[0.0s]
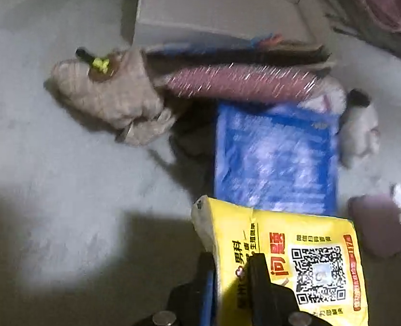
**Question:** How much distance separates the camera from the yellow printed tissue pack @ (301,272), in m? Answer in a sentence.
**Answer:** It's about 0.123m away.

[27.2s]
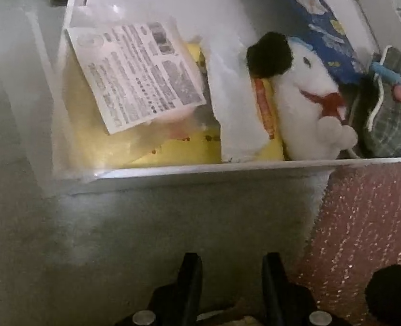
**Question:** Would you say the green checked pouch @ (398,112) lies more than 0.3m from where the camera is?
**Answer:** No.

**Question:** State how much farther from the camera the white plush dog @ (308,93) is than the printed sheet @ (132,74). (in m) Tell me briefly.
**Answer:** Around 0.029m deeper.

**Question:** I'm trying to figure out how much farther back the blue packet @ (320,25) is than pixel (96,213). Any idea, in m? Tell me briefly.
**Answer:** Roughly 0.050m.

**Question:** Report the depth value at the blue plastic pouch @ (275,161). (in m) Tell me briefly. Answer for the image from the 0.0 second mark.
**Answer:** 0.196m, roughly.

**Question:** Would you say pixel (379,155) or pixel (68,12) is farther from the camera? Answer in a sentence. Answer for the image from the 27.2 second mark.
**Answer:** Pixel (379,155) sits farther back.

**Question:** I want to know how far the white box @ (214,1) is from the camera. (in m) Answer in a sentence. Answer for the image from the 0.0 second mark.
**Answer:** Its depth is about 0.381m.

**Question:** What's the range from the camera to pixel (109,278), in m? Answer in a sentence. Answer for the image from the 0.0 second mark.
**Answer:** I'd estimate 0.159m.

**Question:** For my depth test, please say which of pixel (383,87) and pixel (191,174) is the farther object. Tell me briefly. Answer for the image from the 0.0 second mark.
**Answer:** Looks like pixel (383,87).

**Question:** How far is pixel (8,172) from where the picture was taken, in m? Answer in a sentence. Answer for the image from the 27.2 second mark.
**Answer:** It's roughly 0.121m from the lens.

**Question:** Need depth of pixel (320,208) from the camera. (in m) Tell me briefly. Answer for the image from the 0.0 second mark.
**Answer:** About 0.198m.

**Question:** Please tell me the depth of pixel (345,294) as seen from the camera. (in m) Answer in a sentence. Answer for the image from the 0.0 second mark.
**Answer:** The camera is 0.122m from pixel (345,294).

